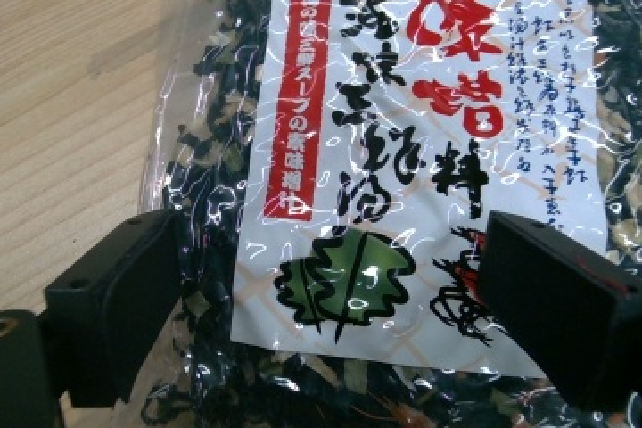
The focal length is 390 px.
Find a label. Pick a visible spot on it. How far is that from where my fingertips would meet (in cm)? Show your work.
Where the fingertips would meet: pixel (325, 239), depth ≈ 11.4 cm
Label: pixel (427, 129), depth ≈ 11.4 cm
Forward = object depth - fingertip depth = 11.4 - 11.4 = 0.0 cm
Right of the fingertips ≈ 3.0 cm
Down from the fingertips ≈ -3.2 cm
Straight-line distance = √(forward² + right² + down²) = √(0.0² + 3.0² + (-3.2)²) = 4.4 cm
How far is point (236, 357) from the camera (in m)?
0.091
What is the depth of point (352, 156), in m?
0.103
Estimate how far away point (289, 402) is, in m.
0.089
